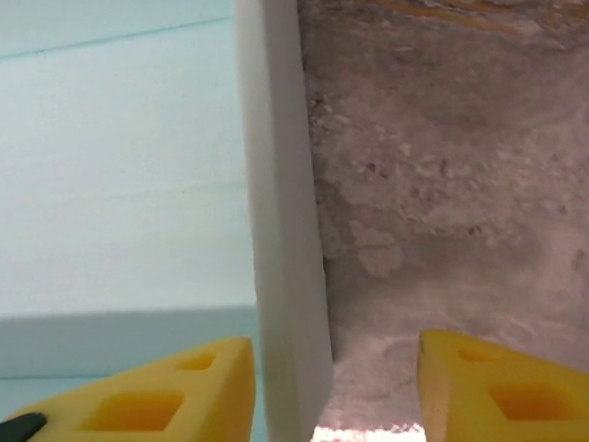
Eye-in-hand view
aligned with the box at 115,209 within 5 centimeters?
no
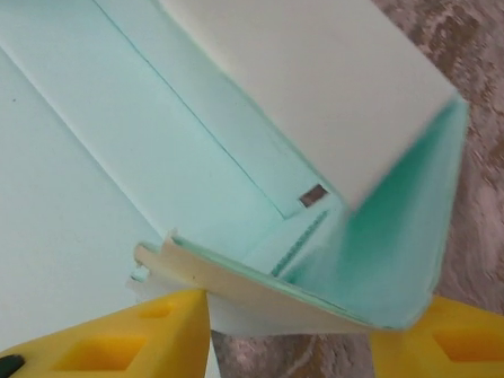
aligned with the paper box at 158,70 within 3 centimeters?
no
